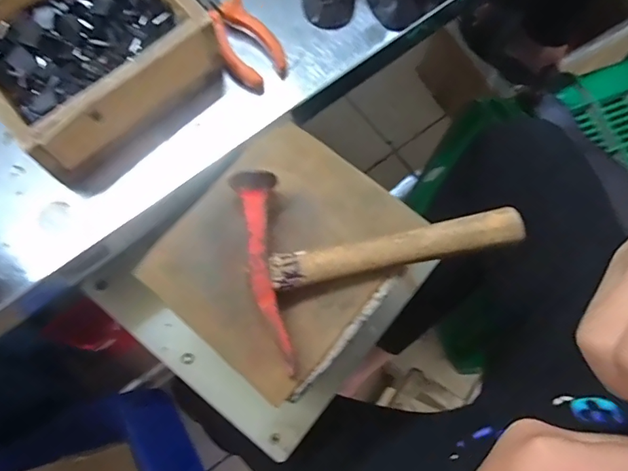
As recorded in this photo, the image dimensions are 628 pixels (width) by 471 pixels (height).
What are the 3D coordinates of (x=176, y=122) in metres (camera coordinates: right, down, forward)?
(-0.133, -0.108, 0.443)

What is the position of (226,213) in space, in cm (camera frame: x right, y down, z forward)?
(-6.9, -1.6, 35.9)

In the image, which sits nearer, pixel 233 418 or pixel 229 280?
pixel 229 280

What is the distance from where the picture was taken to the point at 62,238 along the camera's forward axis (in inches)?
14.88

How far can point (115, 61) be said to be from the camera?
40.8cm

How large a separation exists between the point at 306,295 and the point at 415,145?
1.052 metres

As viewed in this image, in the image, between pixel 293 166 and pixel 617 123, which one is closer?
pixel 293 166

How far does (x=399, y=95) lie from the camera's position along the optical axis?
1342 millimetres

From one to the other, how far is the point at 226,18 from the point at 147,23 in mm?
72

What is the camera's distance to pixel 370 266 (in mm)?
335

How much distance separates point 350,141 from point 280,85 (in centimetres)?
88.8

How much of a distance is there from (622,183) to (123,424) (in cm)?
88.7

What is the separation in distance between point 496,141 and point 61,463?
0.692 metres

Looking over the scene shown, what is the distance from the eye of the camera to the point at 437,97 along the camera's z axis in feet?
4.403

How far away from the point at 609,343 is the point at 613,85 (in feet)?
2.456

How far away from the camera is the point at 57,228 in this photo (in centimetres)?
38.2

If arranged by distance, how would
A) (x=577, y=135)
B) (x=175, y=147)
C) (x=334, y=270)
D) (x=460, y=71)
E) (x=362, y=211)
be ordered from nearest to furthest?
(x=334, y=270) < (x=362, y=211) < (x=175, y=147) < (x=577, y=135) < (x=460, y=71)

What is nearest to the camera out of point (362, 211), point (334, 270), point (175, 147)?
point (334, 270)

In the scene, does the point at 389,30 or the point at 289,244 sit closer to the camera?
the point at 289,244

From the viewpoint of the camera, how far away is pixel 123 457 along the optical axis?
738mm

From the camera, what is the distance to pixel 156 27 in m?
0.407

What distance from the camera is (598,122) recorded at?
69.4cm

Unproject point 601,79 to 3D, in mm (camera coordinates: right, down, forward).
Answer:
(445, -239, 771)
